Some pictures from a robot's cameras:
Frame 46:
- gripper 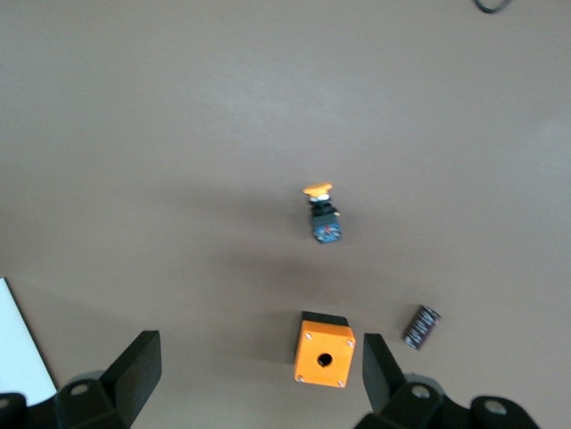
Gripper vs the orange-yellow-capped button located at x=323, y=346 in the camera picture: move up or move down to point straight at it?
down

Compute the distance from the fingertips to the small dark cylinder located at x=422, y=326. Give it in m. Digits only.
0.42

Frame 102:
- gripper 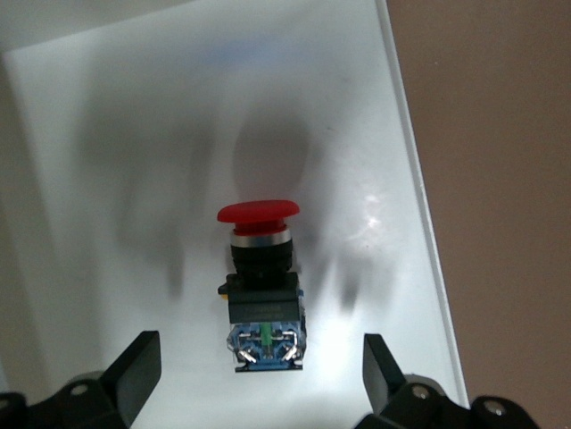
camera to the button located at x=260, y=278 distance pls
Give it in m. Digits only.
0.16

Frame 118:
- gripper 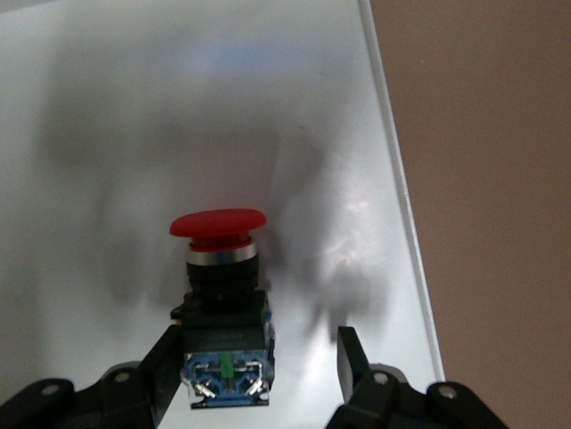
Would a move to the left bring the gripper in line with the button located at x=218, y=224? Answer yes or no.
Yes.

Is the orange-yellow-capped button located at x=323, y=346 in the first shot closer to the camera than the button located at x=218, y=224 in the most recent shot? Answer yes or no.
No.

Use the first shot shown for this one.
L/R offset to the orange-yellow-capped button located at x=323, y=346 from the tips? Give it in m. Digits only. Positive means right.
+0.06

